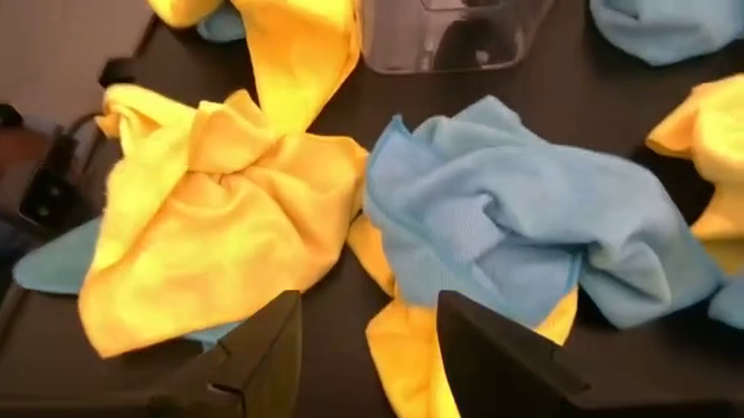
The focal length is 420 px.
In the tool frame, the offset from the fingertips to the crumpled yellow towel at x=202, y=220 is 10 cm to the left, 3 cm down and 17 cm forward.
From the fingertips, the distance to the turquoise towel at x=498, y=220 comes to 17 cm.
